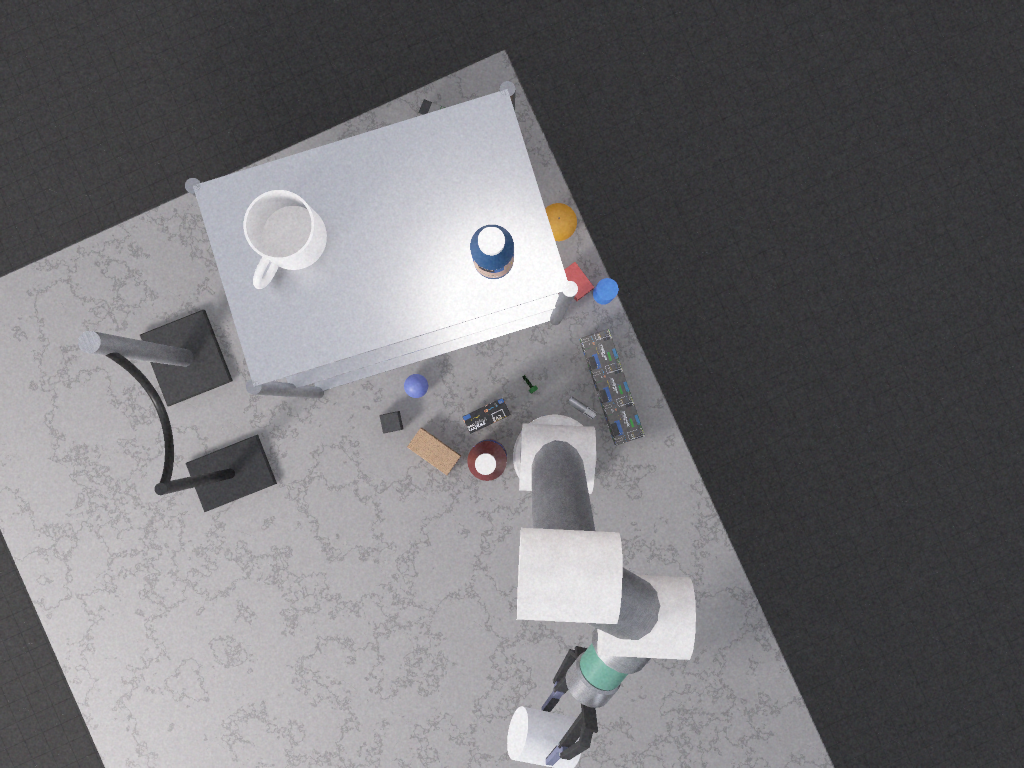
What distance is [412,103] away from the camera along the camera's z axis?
1.709 meters

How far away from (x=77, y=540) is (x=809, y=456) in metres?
1.598

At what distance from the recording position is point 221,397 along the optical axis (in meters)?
1.696

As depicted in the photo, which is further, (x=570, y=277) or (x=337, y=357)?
(x=570, y=277)

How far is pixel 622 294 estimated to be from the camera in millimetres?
2422

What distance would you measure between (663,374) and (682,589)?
118.8 centimetres

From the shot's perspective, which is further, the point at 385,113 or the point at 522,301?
the point at 385,113

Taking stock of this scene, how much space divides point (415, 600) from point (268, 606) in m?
0.243

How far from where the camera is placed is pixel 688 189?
2429mm

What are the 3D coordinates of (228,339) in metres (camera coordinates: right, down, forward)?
(-0.472, -0.074, 1.699)

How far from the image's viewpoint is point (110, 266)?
1.702m

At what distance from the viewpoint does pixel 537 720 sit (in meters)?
1.445

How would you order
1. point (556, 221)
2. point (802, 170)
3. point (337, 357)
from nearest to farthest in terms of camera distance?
1. point (337, 357)
2. point (556, 221)
3. point (802, 170)

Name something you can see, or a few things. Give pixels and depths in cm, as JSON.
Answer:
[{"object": "battery", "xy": [582, 408], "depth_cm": 168.1}, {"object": "box", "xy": [486, 415], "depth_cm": 161.2}]

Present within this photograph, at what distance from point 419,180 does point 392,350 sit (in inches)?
11.59

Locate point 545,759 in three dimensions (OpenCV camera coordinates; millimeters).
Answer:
(47, 529, 1438)

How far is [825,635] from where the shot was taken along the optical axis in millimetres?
2401

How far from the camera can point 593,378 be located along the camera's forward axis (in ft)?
5.487
